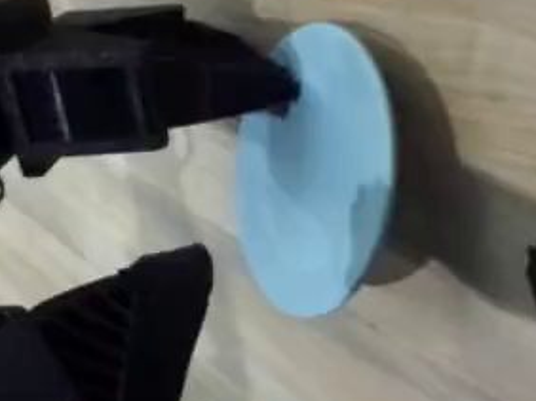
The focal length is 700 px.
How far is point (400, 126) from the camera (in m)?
0.265
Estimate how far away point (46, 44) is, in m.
0.249
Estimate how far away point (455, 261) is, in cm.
26.3
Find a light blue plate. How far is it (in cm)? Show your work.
Position in the image: (316, 154)
Edge pixels: (315, 23), (315, 314)
Span in the image = 314 - 23 = 291 px
Physical span ≈ 11.1 cm
Distance from the camera = focal length * physical span / span in the image = 700 * 11.1 / 291 = 26.7 cm
